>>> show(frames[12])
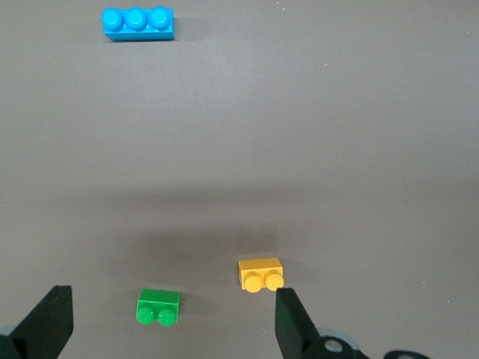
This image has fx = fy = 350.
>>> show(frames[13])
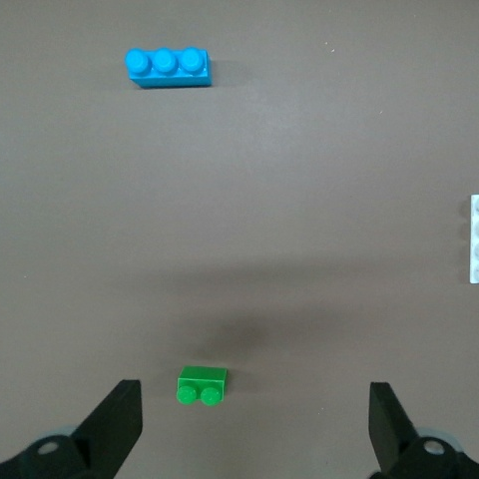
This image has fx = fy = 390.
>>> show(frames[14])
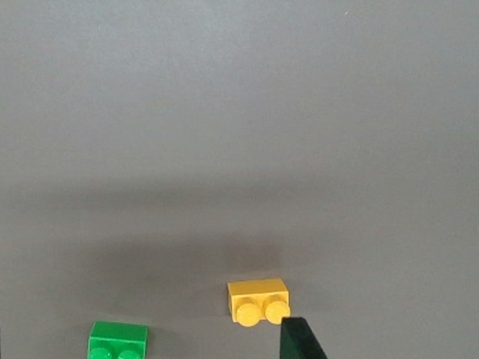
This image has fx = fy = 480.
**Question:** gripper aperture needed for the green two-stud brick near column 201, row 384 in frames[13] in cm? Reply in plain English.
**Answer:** Probably around 6.6 centimeters.

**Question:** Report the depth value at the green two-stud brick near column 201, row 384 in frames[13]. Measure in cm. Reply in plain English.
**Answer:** Estimated at 52.1 centimeters.

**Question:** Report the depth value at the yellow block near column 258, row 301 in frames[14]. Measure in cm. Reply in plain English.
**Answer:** 50.9 centimeters.

